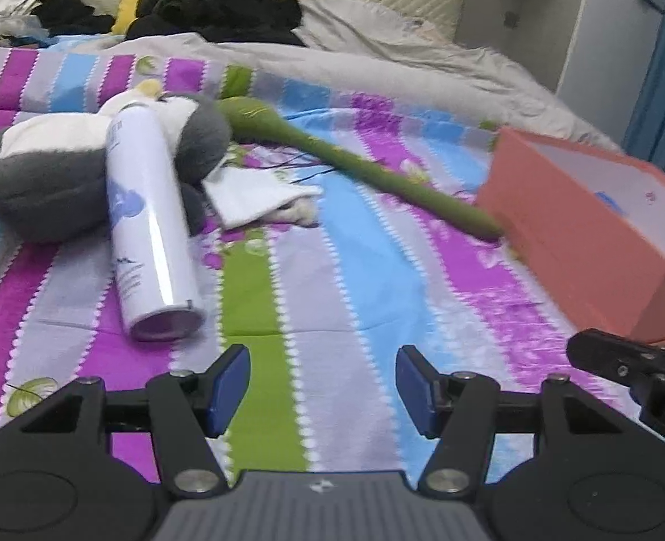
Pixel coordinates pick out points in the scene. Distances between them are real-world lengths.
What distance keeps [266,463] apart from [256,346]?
0.316 feet

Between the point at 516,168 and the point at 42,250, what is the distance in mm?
522

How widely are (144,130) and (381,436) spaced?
305 millimetres

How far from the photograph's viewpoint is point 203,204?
40.3cm

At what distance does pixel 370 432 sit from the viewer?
25.5 cm

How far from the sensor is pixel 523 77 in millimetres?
1200

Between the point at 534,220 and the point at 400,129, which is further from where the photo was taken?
the point at 400,129

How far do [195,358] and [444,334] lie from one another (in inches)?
7.61

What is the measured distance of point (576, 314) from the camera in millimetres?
370

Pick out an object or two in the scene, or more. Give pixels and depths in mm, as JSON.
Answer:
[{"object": "long green plush stick", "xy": [358, 170], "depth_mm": 533}, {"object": "white folded cloth", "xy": [261, 193], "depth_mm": 444}, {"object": "pink box", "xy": [624, 245], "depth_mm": 310}, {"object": "white spray can", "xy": [148, 222], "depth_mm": 284}, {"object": "bed", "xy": [324, 268], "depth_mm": 382}]

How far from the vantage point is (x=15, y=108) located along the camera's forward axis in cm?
53.0

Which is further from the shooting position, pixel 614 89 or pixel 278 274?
pixel 614 89

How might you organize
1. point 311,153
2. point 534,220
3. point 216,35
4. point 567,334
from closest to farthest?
point 567,334, point 534,220, point 311,153, point 216,35

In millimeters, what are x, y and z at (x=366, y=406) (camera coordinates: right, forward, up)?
(23, 271, -90)

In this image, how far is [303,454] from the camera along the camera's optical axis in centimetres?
23.3

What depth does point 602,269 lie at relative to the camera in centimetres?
33.9

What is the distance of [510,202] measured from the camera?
0.486 m

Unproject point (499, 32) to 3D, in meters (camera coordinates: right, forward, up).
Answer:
(0.951, 1.987, 1.322)
